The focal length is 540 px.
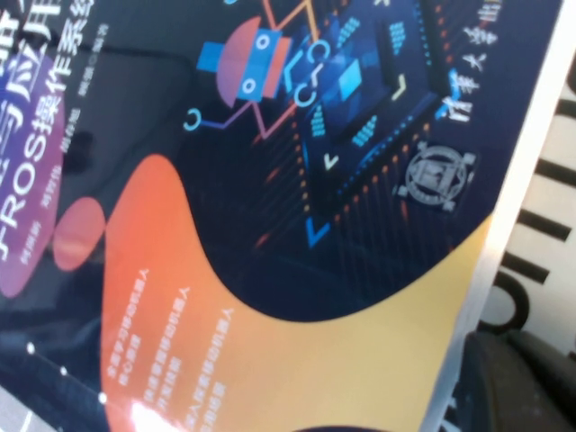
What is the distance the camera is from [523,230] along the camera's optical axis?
0.126 metres

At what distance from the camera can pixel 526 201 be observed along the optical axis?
127mm

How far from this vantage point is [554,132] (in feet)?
0.410

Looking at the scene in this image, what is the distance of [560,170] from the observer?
0.407ft

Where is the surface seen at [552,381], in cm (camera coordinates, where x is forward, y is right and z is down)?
(9.5, 4.6, 2.6)

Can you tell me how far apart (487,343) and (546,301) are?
0.078 feet

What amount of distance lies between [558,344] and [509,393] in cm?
3.8

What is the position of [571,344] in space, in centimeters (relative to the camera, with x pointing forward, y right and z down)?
(11.9, 6.1, 2.5)

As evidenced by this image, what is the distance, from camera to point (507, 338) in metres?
0.114

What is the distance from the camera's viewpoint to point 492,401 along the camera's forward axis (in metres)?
0.089

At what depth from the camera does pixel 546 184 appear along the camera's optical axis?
12.5 cm

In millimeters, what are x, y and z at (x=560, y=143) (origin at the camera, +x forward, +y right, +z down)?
(125, 62, -19)

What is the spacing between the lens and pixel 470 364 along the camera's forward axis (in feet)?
0.365

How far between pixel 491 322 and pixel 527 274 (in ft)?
0.044

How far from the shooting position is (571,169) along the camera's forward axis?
0.123m
